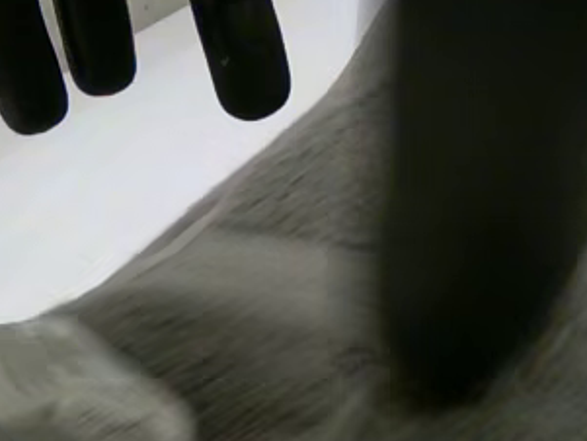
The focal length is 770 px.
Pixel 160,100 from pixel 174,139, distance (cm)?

Best guess: 8.5 cm.

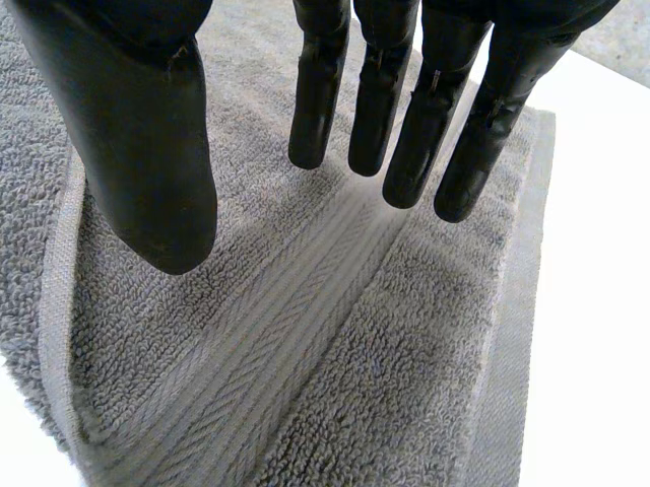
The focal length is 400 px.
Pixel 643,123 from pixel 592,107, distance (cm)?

Best guess: 7.7 cm.

